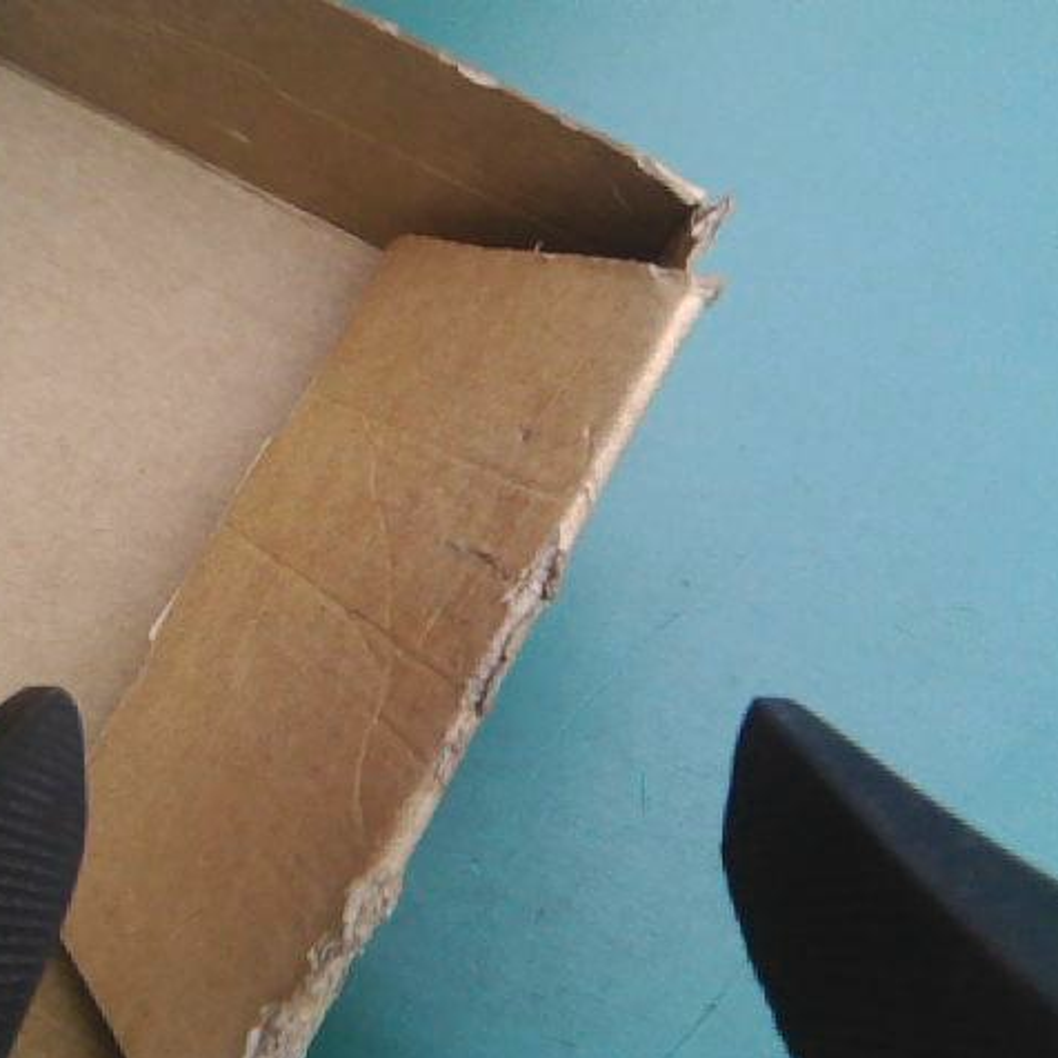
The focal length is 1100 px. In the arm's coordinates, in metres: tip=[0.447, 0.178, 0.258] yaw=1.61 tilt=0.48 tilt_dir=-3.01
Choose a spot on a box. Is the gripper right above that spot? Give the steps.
Box: at (183, 361)
Where the gripper would land: (429, 679)
Offset right in the picture ≈ -0.066 m
Offset up in the picture ≈ 0.083 m
Picture right, in the arm's axes = (cos(yaw), sin(yaw)) = (cos(1.61), sin(1.61)) = (-0.039, 0.999)
Picture up, in the arm's axes = (-sin(yaw), cos(yaw)) = (-0.999, -0.039)
Move = offset right × picture right + offset up × picture up = -0.066 × (-0.039, 0.999) + 0.083 × (-0.999, -0.039) = (-0.080, -0.069) m
Target = tip + move = (0.447, 0.178) + (-0.080, -0.069) = (0.367, 0.109) m
Length of the move = √((-0.080)² + (-0.069)²) = 0.106 m
Lined up (within 0.02 m)? 0.106 ≥ 0.02, so no
